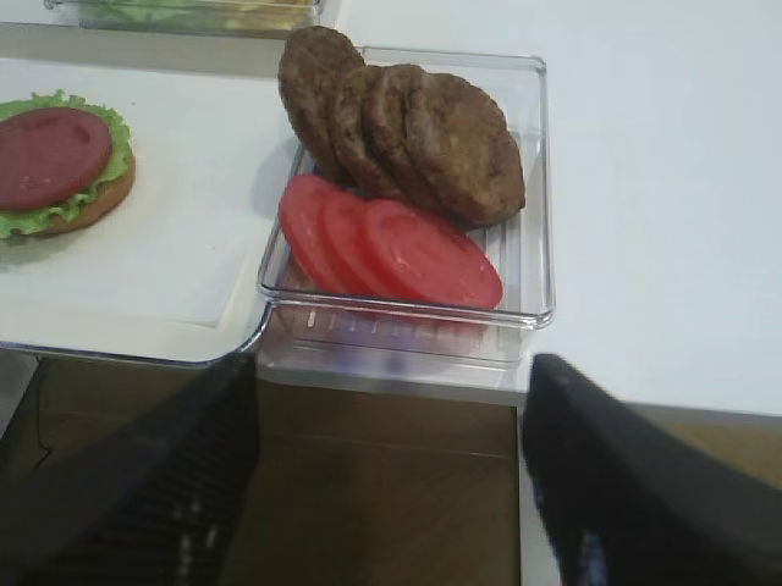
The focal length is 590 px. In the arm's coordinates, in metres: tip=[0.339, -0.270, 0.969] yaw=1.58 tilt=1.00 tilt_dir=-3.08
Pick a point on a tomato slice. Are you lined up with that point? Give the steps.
Tomato slice: at (49, 156)
Spot straight below the gripper: (416, 550)
Gap right in the image ≈ -0.200 m
Gap up in the image ≈ 0.198 m
Image right, in the arm's axes = (cos(yaw), sin(yaw)) = (cos(1.58), sin(1.58)) = (-0.009, 1.000)
Image up, in the arm's axes = (-sin(yaw), cos(yaw)) = (-1.000, -0.009)
Move = gap right × image right + gap up × image up = -0.200 × (-0.009, 1.000) + 0.198 × (-1.000, -0.009) = (-0.196, -0.202) m
Target = tip + move = (0.339, -0.270) + (-0.196, -0.202) = (0.143, -0.472) m
Length of the move = √((-0.196)² + (-0.202)²) = 0.281 m
Lined up (within 0.02 m)? 0.281 ≥ 0.02, so no
